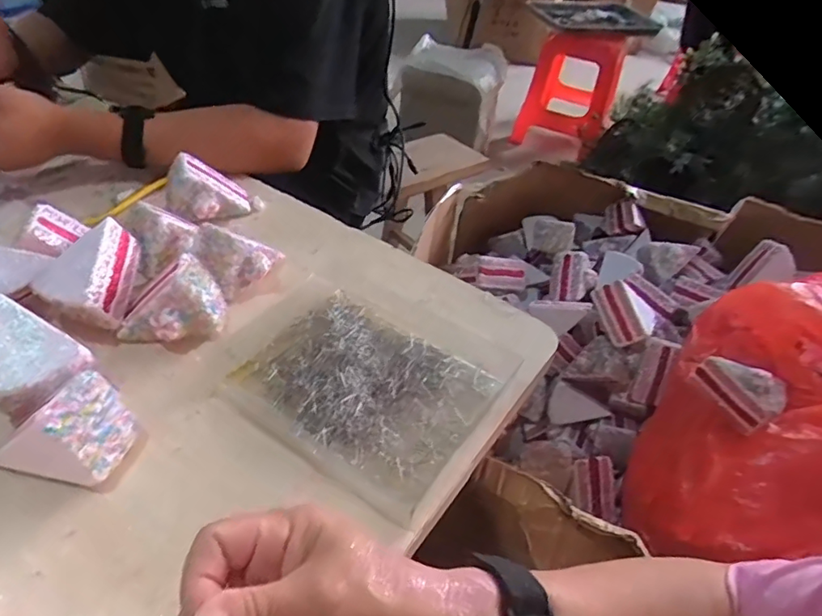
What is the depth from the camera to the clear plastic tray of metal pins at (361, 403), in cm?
47.7
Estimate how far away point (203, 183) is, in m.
0.604
